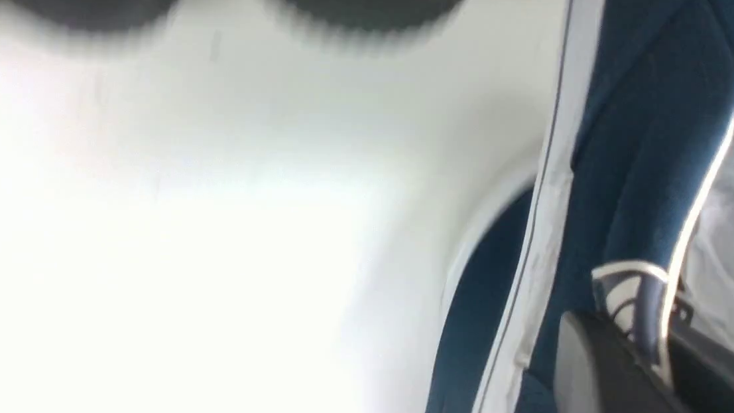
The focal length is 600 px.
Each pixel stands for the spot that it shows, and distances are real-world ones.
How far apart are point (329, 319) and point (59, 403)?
0.158m

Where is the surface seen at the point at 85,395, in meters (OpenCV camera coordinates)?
(-0.155, 0.104, 0.333)

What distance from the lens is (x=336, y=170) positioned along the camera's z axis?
0.321m

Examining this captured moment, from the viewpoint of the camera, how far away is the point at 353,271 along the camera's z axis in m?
0.324

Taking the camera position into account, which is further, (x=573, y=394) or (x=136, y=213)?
(x=136, y=213)

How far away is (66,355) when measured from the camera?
331 millimetres

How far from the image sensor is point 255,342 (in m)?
0.328

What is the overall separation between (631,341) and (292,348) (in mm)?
247

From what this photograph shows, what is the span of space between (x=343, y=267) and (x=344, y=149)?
63mm

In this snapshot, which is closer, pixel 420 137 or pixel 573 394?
pixel 573 394

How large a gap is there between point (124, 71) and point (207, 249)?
4.11 inches

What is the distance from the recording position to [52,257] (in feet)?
1.072

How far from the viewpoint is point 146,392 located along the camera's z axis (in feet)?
1.087

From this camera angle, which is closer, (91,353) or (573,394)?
(573,394)

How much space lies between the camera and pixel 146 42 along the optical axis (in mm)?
322

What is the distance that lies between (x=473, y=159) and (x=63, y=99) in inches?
8.69

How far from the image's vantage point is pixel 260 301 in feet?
1.073

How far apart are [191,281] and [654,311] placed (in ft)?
0.864

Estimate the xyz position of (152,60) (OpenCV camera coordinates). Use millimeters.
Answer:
(-114, -78, 321)

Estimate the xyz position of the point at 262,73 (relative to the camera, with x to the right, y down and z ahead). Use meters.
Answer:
(-0.055, -0.070, 0.318)

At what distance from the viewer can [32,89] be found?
0.325 m
